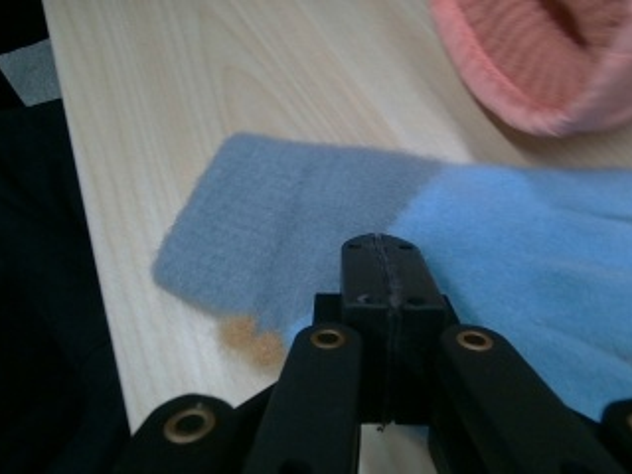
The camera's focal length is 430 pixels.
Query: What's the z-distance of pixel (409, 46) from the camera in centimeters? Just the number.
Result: 15.3
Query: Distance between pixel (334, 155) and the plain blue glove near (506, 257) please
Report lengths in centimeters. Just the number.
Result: 6.2
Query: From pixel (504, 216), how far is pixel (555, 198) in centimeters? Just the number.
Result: 1.5
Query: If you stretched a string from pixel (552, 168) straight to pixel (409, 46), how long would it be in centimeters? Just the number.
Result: 6.8
